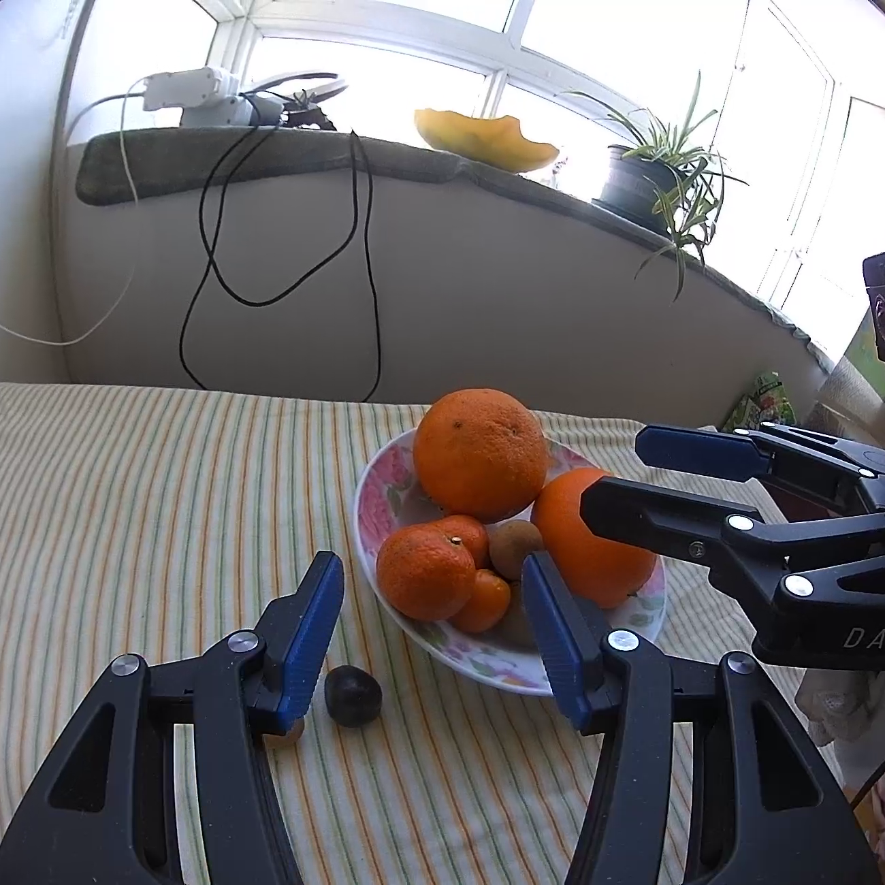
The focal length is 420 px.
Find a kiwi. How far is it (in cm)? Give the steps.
Location: (515, 539)
Opposite edges: (494, 569), (531, 523)
Apparent span = √((531 - 494)² + (569 - 523)²) = 59 px
Actual span ≈ 2.6 cm
Depth = focal length × actual span / apparent span = 420 × 2.6 / 59 = 18.5 cm
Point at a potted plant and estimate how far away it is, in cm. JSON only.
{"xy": [666, 182], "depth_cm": 38.6}
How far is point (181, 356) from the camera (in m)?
0.410
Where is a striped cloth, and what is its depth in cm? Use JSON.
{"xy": [201, 521], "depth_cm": 19.3}
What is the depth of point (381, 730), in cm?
14.2
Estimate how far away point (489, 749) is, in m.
0.143
